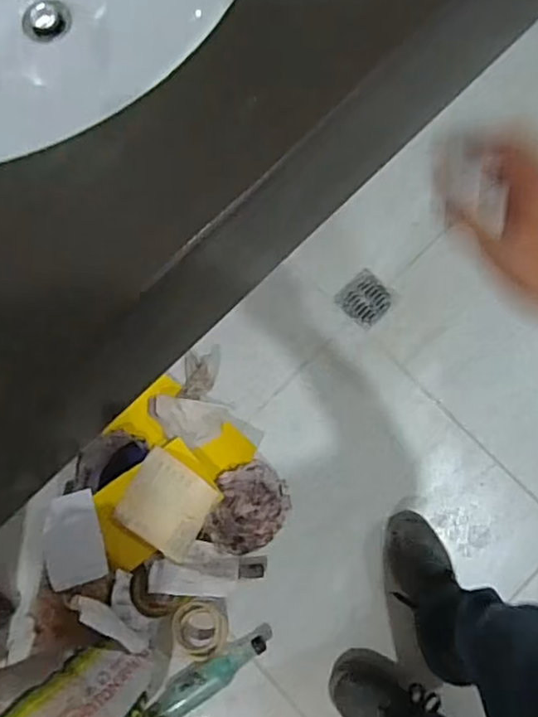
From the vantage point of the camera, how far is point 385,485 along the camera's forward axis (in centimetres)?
120.8

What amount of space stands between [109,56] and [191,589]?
2.986ft

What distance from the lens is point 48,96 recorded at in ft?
2.308

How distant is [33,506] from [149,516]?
278 millimetres

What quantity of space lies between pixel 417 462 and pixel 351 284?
15.63 inches

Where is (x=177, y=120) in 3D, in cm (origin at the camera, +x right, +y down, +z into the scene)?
(-7.2, -19.1, 49.4)

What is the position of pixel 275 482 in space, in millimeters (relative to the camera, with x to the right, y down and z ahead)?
(16, 252, 1221)

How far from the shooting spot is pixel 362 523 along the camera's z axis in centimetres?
120.1

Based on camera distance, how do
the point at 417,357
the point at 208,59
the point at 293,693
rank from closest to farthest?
the point at 208,59 → the point at 293,693 → the point at 417,357

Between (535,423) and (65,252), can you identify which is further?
(535,423)

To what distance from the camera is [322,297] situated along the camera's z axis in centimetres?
126.2

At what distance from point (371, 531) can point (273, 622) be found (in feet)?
0.843

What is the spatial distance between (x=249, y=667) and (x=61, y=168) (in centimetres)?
100.3

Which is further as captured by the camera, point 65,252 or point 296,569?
point 296,569

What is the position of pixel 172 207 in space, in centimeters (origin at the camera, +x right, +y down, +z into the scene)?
(-8.0, -12.6, 51.3)

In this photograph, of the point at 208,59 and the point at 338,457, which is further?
the point at 338,457

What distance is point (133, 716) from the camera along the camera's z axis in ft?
3.423

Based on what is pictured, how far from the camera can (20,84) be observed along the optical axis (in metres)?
0.708

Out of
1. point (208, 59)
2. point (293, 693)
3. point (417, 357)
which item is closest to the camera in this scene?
point (208, 59)

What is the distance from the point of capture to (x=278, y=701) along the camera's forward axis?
1.140 meters

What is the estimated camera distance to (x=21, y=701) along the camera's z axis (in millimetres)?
921

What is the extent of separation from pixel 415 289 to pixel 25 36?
0.844 meters

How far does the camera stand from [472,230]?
0.390 meters
